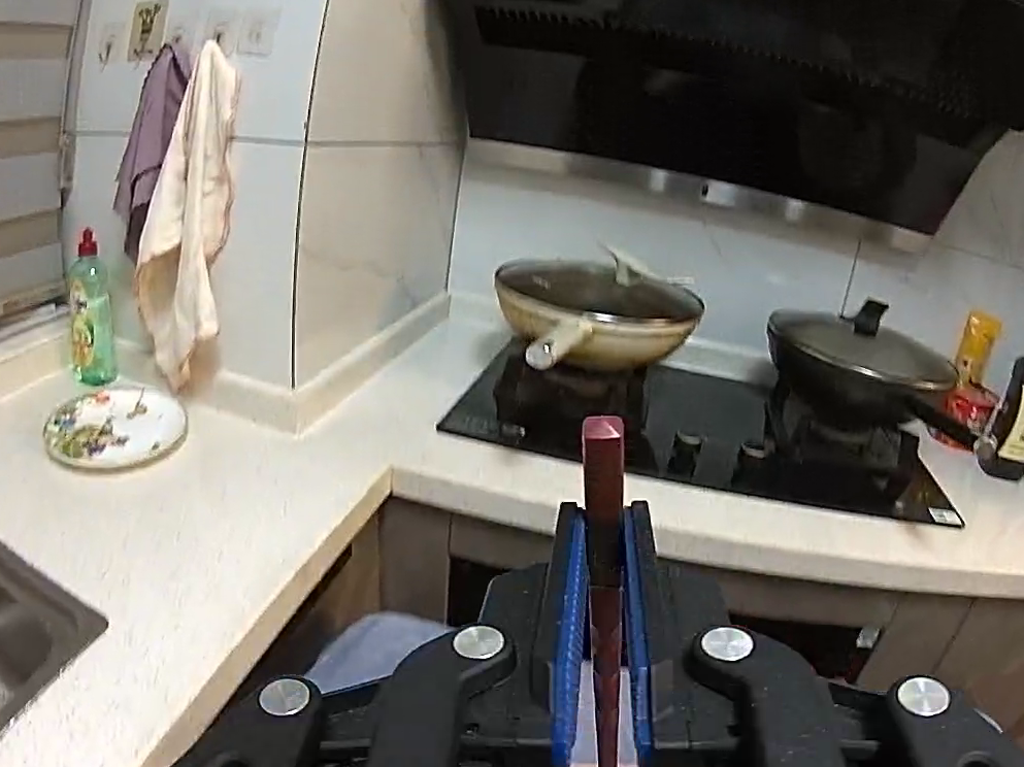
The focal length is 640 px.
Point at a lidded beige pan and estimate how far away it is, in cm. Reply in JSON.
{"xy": [595, 320], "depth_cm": 84.5}
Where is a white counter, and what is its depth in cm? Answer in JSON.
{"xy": [188, 562], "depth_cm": 47.6}
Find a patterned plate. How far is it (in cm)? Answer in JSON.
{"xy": [116, 425], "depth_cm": 62.2}
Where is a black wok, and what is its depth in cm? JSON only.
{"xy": [860, 366], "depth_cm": 83.4}
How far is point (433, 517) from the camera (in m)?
0.753
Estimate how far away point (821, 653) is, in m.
0.773
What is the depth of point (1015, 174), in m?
1.080
